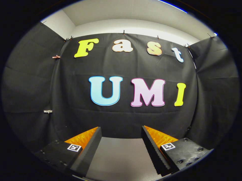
[INFO] sensor-to-black cloth backdrop at (125, 65) distance: 80 centimetres
[INFO] camera-to-surface at (159, 54) distance: 83 centimetres
[INFO] the surface at (124, 121) depth from viewpoint: 76 centimetres
